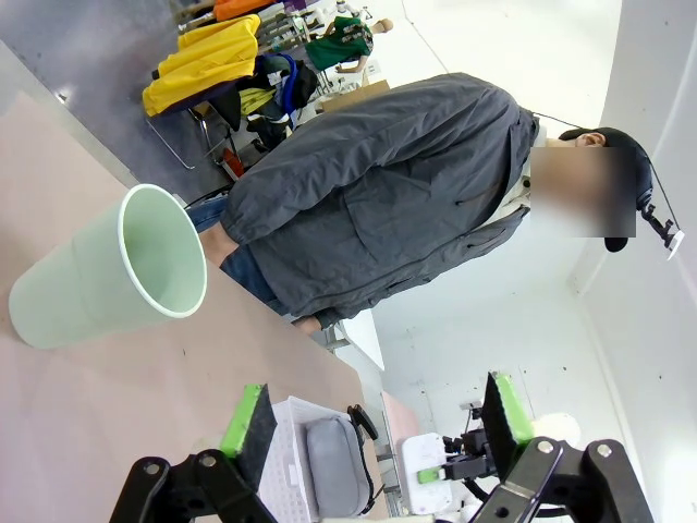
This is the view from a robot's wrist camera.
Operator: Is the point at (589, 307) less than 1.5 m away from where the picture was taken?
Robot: Nope
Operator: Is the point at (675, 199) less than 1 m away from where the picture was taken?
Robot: Nope
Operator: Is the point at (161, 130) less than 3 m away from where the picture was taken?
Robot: Yep
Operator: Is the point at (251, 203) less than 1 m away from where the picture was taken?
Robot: Yep
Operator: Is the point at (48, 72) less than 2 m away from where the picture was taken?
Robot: Yep
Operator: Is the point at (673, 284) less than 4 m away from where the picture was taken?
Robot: Yep
